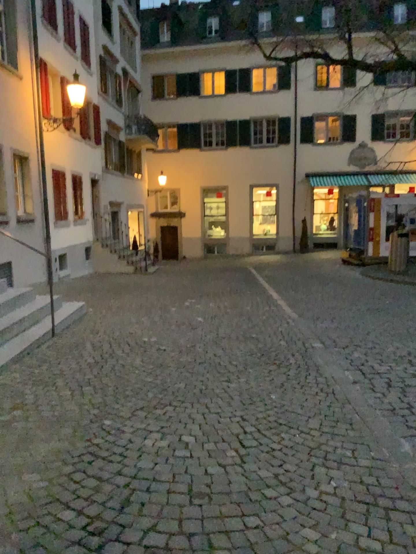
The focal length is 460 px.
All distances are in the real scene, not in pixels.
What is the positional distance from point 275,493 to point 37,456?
1.43m

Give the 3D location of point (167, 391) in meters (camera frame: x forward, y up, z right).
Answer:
(3.99, -1.05, -0.35)

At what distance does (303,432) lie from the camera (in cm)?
328

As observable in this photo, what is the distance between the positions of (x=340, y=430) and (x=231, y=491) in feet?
3.88

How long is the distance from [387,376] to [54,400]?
3.05 metres

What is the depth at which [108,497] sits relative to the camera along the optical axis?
2379 mm

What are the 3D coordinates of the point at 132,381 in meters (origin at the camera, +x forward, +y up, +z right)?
(4.24, -1.01, -0.69)

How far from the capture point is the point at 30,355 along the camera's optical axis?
484 cm

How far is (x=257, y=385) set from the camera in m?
4.22

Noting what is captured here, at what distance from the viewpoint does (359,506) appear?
2.44 m

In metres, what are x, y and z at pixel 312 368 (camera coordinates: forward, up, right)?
(4.72, -0.99, 1.07)

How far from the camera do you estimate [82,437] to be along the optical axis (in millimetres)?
3062

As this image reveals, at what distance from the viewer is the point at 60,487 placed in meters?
2.46

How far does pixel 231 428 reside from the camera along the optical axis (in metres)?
3.29

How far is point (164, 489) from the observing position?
2.48 metres
